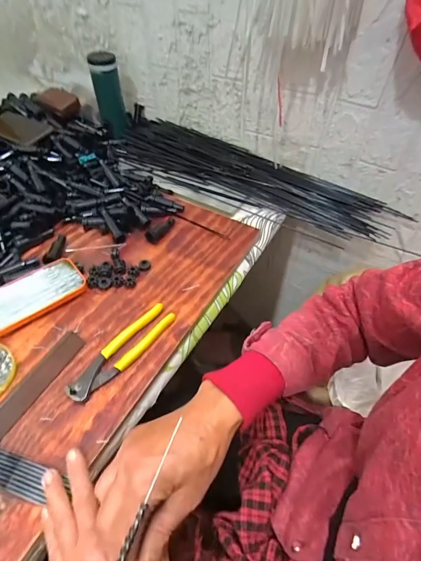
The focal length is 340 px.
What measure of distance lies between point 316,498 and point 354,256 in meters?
0.59

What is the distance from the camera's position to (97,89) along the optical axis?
75.2cm

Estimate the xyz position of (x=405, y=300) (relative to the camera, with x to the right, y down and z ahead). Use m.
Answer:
(0.173, 0.018, 0.301)

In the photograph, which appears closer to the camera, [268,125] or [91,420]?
[91,420]

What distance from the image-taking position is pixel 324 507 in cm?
35.6

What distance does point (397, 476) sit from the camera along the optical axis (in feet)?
0.71

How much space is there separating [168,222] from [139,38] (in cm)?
46.7

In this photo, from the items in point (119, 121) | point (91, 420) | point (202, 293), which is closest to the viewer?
point (91, 420)

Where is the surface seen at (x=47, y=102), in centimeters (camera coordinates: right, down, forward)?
(-39.8, -43.4, 82.3)

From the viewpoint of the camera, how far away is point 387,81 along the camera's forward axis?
0.56 m

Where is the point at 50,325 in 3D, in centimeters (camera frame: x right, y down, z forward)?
(-22.8, 6.4, 48.0)

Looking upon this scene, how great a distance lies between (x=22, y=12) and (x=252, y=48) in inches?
25.17

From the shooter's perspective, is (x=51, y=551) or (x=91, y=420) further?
(x=91, y=420)

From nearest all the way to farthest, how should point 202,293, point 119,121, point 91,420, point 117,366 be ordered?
point 91,420, point 117,366, point 202,293, point 119,121

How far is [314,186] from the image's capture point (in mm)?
722

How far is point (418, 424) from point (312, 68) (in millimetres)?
600

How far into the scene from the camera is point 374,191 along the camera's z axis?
0.70 m

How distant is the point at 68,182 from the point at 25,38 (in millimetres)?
573

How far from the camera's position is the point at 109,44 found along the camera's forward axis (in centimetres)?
80.9

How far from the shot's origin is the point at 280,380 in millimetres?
315

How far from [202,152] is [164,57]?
0.751 feet

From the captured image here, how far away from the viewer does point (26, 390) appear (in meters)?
0.41

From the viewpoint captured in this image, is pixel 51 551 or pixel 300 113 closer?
pixel 51 551
